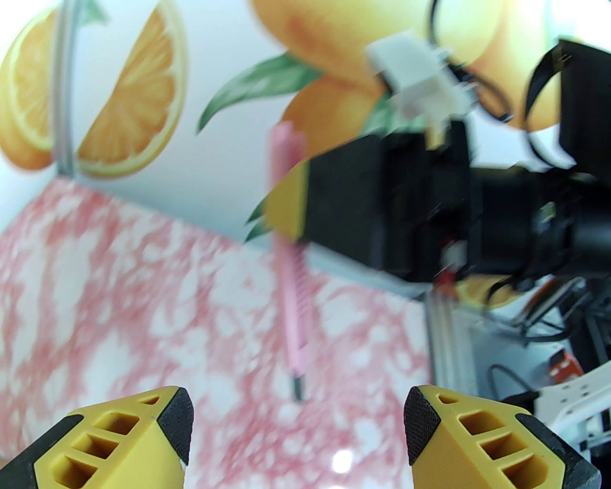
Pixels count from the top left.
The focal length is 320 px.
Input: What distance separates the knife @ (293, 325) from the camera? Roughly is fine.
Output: 16 centimeters
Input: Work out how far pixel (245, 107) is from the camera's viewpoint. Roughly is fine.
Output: 39 centimeters
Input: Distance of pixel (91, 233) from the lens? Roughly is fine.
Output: 40 centimeters
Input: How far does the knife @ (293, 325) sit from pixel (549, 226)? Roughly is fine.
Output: 14 centimeters
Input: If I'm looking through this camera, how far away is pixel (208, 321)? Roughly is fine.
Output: 38 centimeters
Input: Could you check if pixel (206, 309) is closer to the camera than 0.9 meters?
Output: yes
